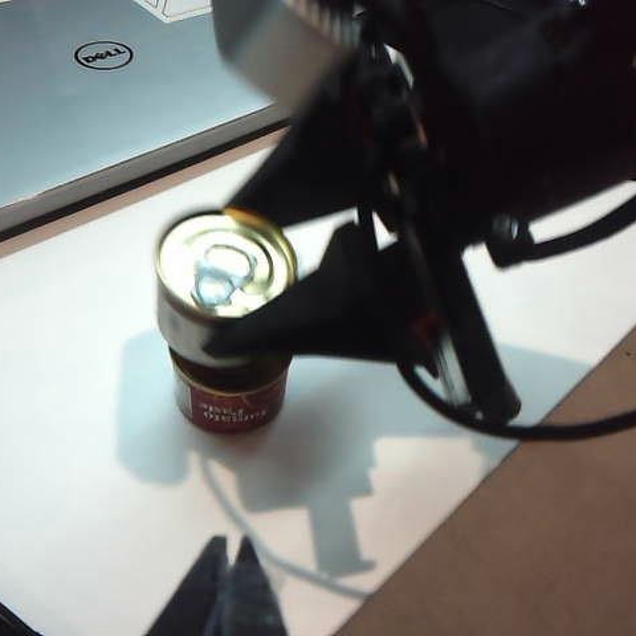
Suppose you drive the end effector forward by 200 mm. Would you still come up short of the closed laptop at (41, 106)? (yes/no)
Yes
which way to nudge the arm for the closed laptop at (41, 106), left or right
Left
